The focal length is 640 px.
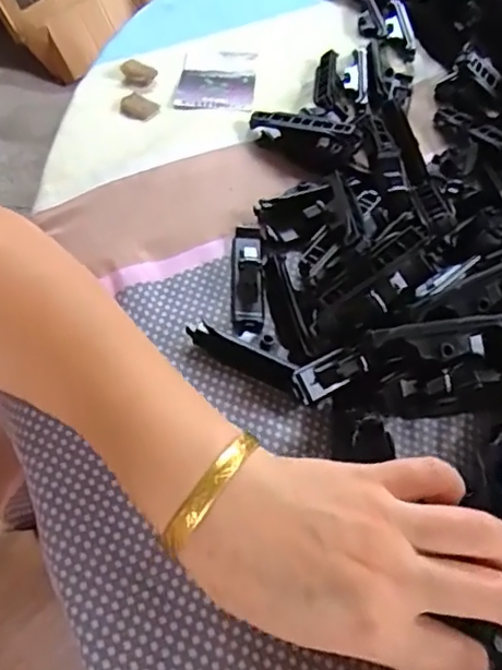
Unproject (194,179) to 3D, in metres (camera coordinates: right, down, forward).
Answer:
(-0.039, -0.108, 0.431)

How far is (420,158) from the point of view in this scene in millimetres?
471

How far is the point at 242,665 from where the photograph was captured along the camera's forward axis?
0.916 ft

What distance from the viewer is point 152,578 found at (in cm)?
29.2

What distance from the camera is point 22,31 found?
1.867m

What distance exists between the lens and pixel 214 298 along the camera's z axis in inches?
15.09

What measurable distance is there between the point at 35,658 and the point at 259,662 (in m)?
0.116

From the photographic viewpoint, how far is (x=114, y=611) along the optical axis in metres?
0.283

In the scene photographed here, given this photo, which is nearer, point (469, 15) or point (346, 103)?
point (346, 103)

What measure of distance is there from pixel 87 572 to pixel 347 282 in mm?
201

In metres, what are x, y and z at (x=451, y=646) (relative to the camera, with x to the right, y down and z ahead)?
(0.071, 0.111, 0.251)

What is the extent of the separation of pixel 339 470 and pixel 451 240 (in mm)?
171

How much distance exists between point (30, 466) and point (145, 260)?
0.454 feet

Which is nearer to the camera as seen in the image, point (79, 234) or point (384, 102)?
point (79, 234)

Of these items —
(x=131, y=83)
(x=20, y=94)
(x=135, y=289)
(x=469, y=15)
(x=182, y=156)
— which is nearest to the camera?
(x=135, y=289)

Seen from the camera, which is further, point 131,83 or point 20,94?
point 20,94

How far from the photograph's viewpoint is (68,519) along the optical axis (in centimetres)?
30.1

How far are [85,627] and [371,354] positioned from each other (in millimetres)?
186

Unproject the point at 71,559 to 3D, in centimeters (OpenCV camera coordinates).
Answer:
(-8.1, 10.0, 29.3)

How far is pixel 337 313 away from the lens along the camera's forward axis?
0.355 metres

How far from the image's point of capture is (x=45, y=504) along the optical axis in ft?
1.001

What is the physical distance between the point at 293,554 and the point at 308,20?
1.689 ft

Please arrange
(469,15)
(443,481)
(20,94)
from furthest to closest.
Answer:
(20,94) > (469,15) > (443,481)
